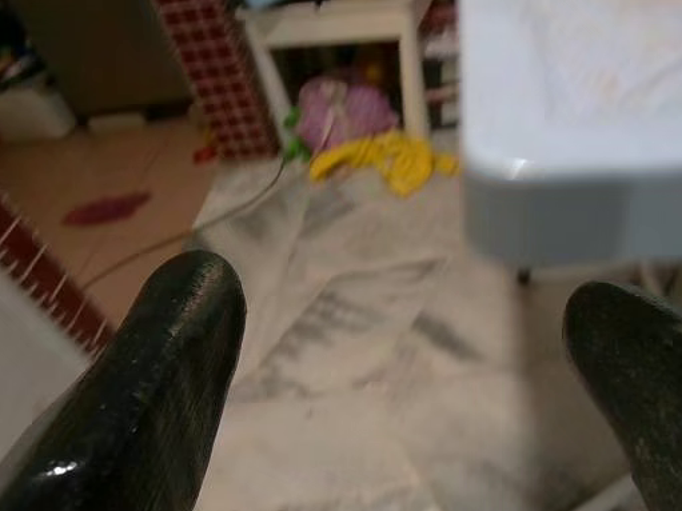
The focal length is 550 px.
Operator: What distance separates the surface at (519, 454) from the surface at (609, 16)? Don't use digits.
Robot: seventy-six centimetres
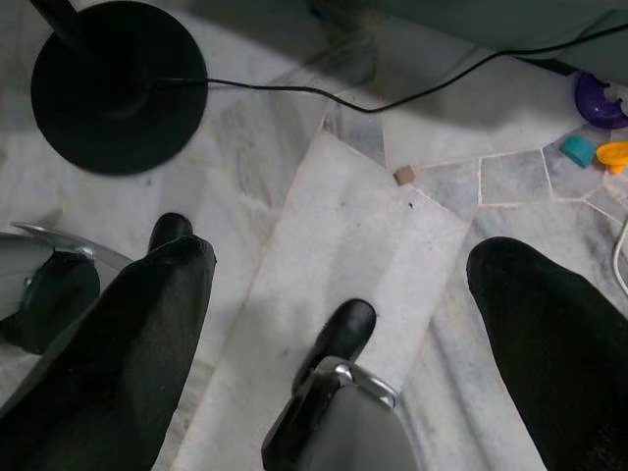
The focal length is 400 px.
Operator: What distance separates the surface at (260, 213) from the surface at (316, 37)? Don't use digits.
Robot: thirty-two centimetres
